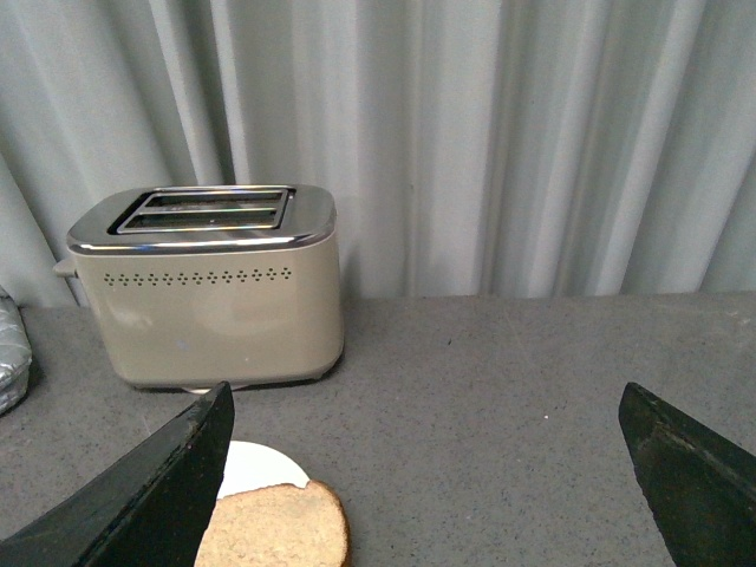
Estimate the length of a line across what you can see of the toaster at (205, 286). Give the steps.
Actual span ~ 23.9 cm
Edges: (85, 293), (339, 279)
Apparent span = sqrt((339 - 85)**2 + (293 - 279)**2) = 254 px
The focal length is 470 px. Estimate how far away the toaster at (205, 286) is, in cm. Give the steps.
Distance = focal length * actual span / apparent span = 470 * 23.9 / 254 = 44.2 cm
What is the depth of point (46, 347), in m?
0.583
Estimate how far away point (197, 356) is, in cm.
47.8
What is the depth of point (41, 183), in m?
0.611
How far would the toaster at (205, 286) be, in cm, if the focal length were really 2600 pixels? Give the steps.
Distance = focal length * actual span / apparent span = 2600 * 23.9 / 254 = 244.6 cm
